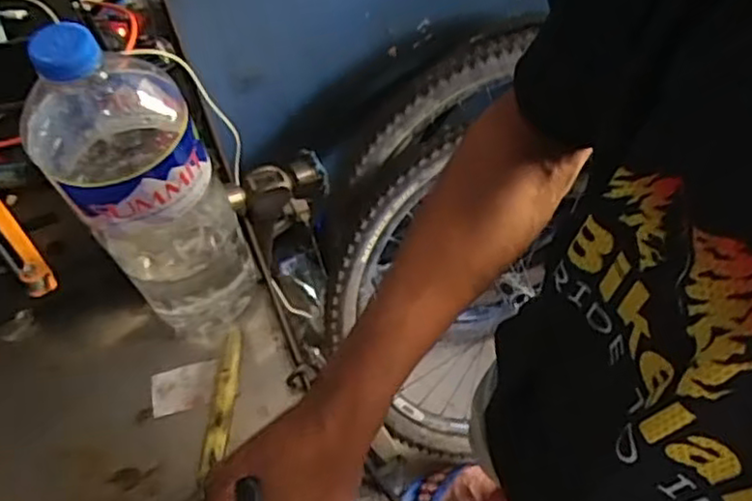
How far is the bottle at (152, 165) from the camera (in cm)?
46.2
